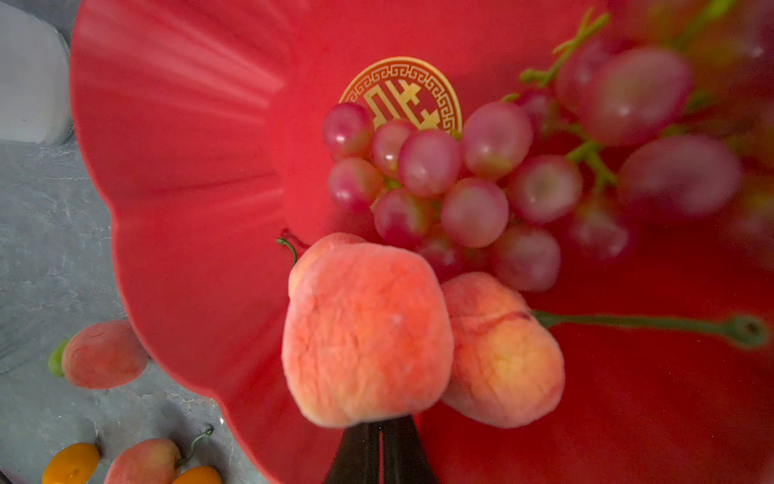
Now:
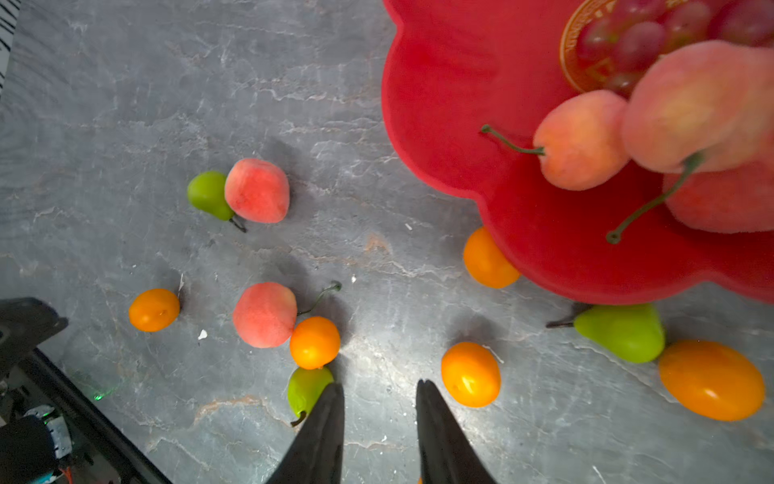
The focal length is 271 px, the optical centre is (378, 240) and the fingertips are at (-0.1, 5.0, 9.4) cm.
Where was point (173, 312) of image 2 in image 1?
[88, 468]
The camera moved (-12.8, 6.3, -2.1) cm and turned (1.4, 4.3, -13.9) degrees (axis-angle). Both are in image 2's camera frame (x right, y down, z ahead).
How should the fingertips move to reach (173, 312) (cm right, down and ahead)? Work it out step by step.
Same point in image 1: (88, 468)
Lens distortion: small
Without the rotation = (88, 468) rotated by (-1.4, -4.3, 13.9) degrees = (-21, 414)
Shift in x = -21 - 173 = -194 px
Pixels from centre = -21 - 378 = -399 px
Depth = (focal length · move right - pixels from centre · move ahead) / shift = (271 · (-12.8) - (-399) · (-2.1)) / (-194) = (-3468.8 - 837.9) / (-194) = -4306.7 / (-194) = 22.2 cm
Right of the camera ≈ -16.8 cm
Down from the camera ≈ 5.6 cm
Offset = (right, down, depth) - fingertips = (-16.8, 5.6, 22.2) - (-0.1, 5.0, 9.4) = (-16.7, 0.6, 12.8) cm
Would closing now pinch that exact spot? no
